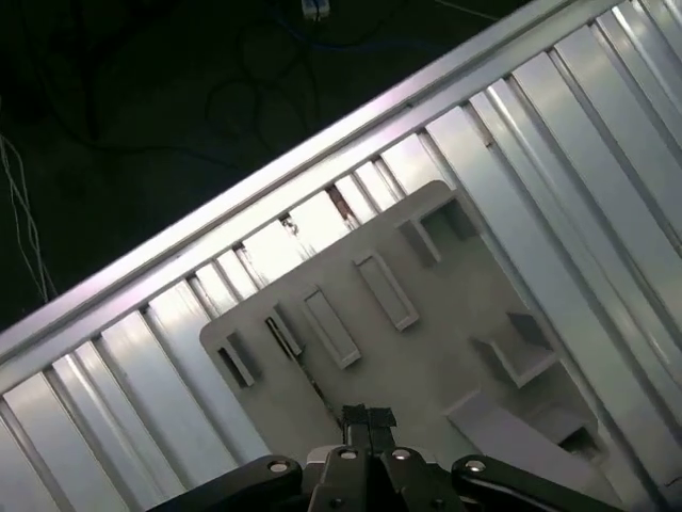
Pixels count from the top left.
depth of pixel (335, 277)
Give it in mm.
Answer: That's 298 millimetres.
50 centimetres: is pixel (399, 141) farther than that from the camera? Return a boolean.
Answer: False
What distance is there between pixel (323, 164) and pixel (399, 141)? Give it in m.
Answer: Straight line: 0.059 metres.
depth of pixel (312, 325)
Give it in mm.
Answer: That's 287 millimetres.
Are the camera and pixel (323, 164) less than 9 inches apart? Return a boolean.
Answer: False
